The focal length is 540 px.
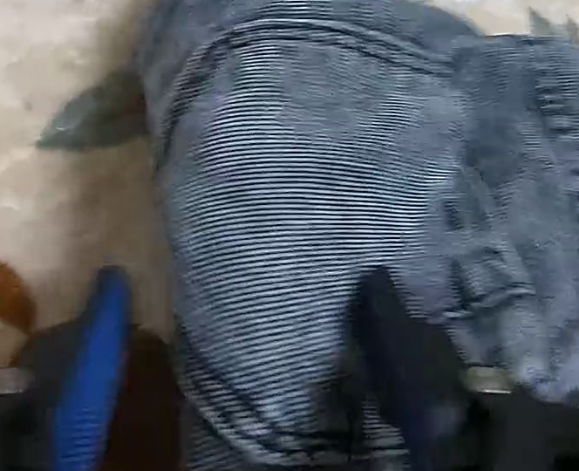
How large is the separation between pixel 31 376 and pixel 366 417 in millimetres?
69

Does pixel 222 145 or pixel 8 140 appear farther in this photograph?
pixel 8 140

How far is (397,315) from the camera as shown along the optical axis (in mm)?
106

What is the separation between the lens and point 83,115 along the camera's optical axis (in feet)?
0.579

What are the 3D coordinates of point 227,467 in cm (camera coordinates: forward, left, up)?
(11.0, 1.2, -5.1)

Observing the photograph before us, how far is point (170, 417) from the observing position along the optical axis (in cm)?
14.4

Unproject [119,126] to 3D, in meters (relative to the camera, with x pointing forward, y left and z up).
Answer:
(0.182, 0.061, 0.038)

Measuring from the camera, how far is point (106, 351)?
9.9cm

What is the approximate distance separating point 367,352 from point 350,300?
1.4 centimetres

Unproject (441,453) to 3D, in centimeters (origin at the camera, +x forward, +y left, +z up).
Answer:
(7.6, -2.4, -3.4)

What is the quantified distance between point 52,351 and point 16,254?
0.229 ft

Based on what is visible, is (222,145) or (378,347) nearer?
(378,347)

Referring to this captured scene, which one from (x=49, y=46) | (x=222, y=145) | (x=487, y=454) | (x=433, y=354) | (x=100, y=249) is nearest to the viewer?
(x=487, y=454)

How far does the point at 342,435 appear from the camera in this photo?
11.1 centimetres

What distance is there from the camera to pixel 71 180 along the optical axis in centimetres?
16.5

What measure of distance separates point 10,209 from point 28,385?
90mm

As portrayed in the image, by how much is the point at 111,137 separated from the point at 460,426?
0.148m

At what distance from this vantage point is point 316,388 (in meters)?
0.112

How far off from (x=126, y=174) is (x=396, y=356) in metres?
0.117

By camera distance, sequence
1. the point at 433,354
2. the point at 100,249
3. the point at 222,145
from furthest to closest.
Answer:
the point at 100,249
the point at 222,145
the point at 433,354

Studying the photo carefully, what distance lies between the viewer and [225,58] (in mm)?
135

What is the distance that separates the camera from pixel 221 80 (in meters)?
0.132

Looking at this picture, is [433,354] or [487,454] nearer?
[487,454]
